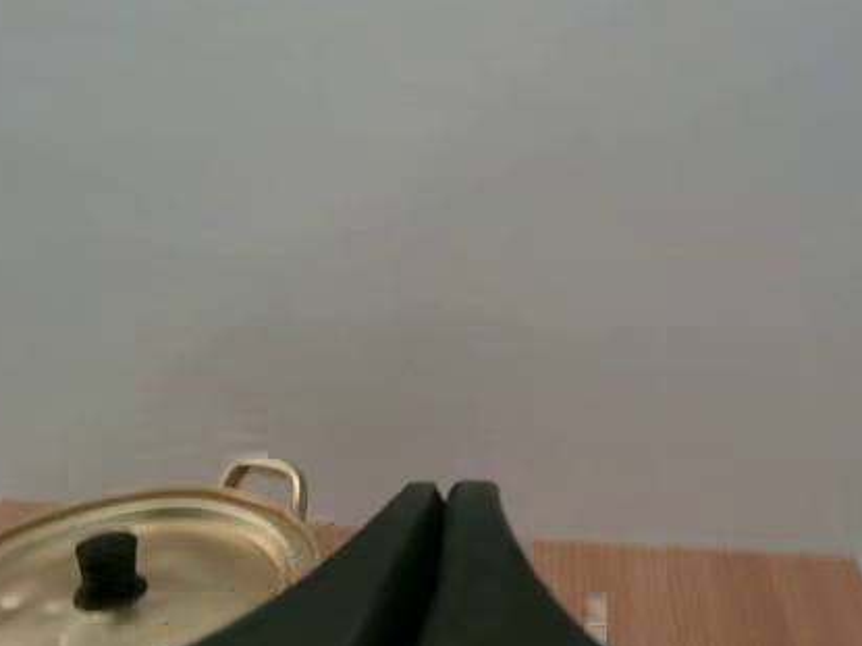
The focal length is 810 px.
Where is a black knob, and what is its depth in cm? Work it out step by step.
Position in the image: (106, 557)
Opposite edges: (111, 532), (111, 607)
Apparent size = 607 - 532 = 75 px
True size ≈ 3.0 cm
Depth = focal length × true size / apparent size = 810 × 3.0 / 75 = 32.4 cm
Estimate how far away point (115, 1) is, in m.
0.441
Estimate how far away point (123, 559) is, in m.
0.322
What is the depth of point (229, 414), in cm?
51.1
